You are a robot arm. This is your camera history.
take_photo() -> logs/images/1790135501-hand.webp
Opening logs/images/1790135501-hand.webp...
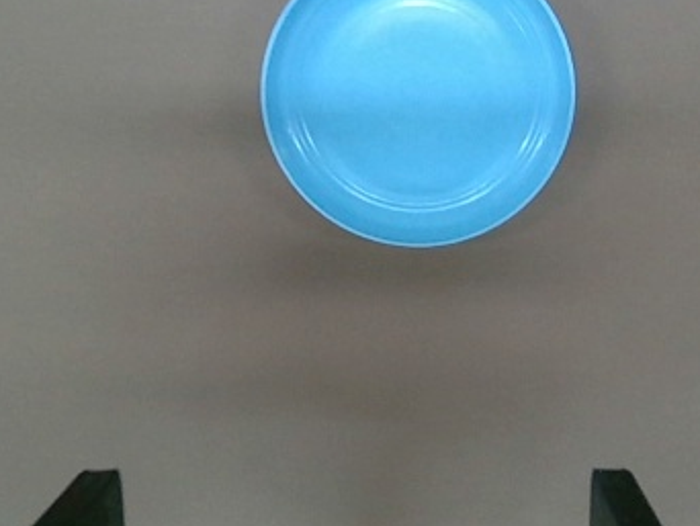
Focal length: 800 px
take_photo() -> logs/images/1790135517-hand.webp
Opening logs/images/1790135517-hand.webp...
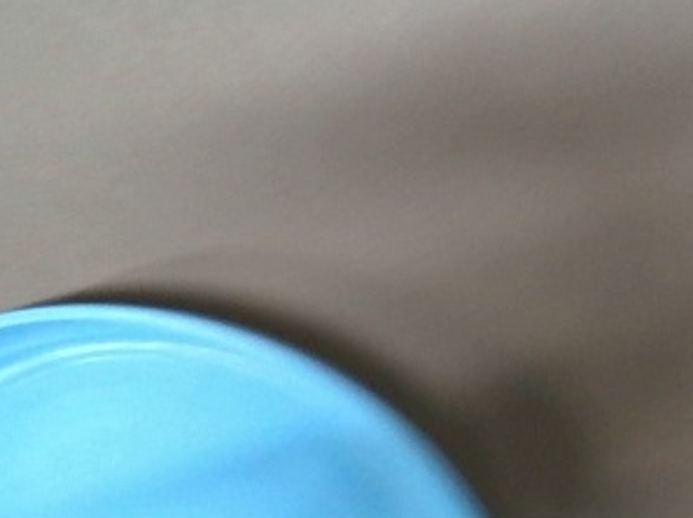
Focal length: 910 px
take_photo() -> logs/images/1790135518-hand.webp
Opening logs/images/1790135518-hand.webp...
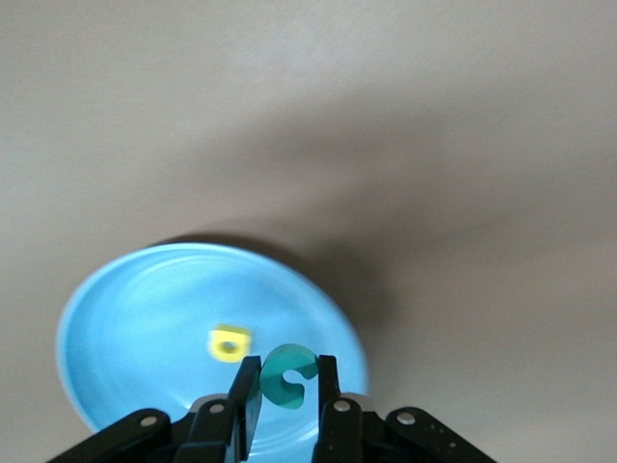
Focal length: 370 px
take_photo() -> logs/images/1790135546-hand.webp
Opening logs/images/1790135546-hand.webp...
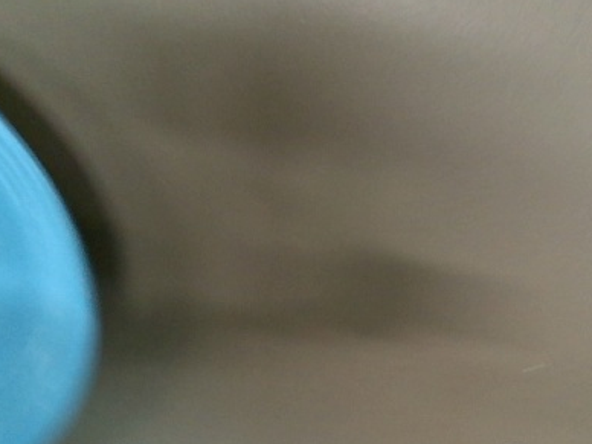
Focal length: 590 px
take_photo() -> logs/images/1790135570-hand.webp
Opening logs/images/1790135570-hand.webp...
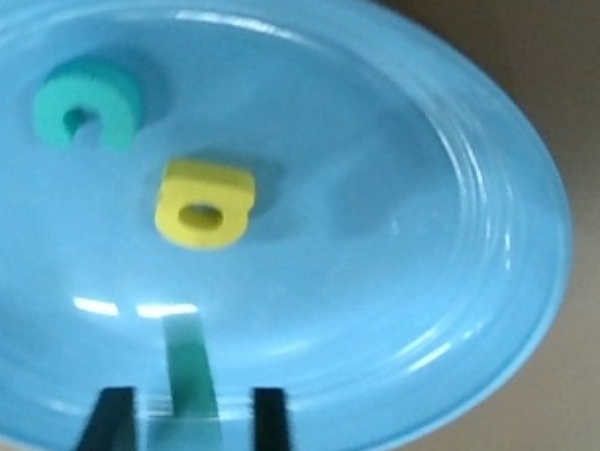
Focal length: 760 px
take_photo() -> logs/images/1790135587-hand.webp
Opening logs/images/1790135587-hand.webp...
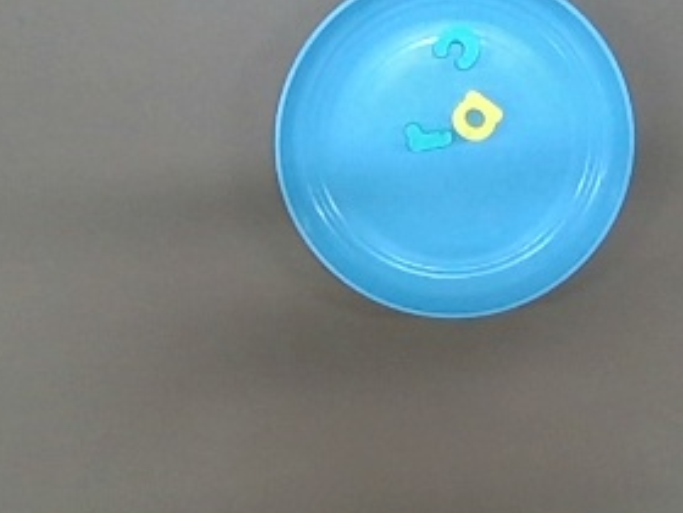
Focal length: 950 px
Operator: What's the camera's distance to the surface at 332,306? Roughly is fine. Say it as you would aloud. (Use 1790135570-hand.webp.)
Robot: twenty-three centimetres
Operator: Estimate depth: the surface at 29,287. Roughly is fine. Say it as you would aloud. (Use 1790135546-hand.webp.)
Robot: twenty-two centimetres
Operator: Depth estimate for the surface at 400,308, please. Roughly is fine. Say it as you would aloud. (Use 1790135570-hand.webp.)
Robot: twenty-three centimetres
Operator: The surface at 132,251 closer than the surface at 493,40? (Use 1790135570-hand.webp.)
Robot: no
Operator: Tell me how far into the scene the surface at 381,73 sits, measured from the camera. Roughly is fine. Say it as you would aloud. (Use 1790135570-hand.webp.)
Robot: seventeen centimetres
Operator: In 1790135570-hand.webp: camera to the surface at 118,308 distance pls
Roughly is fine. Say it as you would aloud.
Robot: twenty-three centimetres
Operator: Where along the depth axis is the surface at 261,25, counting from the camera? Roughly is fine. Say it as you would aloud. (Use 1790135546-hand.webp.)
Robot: twenty centimetres
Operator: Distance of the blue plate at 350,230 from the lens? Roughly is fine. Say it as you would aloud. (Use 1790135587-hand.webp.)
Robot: fifty-five centimetres
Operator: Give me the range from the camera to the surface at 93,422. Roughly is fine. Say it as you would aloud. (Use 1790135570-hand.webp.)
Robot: fifteen centimetres
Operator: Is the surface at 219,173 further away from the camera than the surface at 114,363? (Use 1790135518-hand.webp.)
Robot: no
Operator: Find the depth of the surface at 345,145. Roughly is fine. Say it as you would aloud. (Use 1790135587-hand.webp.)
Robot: fifty-three centimetres
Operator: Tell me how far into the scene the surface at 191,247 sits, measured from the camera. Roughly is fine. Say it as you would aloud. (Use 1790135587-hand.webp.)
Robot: fifty-six centimetres
